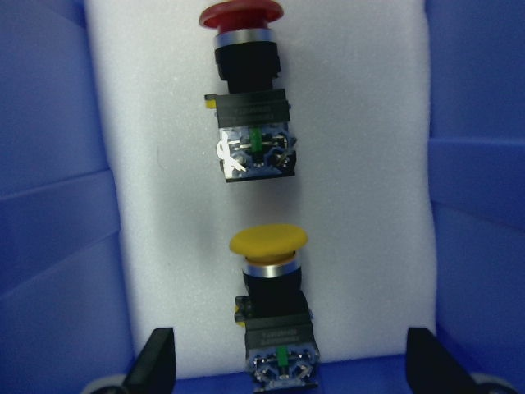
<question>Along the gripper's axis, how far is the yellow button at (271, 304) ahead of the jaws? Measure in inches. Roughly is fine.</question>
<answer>1 inch</answer>
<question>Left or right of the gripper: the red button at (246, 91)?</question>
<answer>Left</answer>
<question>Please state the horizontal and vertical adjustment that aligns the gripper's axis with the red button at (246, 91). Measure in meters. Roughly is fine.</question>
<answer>Left 0.02 meters; up 0.10 meters</answer>
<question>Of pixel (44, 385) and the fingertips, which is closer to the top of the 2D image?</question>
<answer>The fingertips</answer>
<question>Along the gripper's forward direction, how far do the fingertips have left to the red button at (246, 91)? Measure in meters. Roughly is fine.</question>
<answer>0.02 meters</answer>
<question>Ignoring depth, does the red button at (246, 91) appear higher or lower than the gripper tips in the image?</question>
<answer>Higher</answer>
